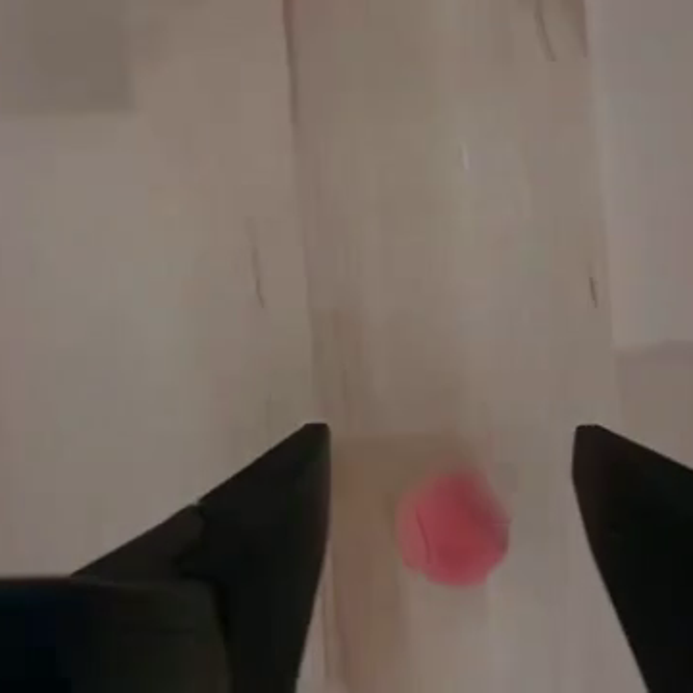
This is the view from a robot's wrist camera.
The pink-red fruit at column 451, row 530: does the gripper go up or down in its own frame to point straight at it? down
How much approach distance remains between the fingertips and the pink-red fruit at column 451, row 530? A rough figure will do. 5 centimeters
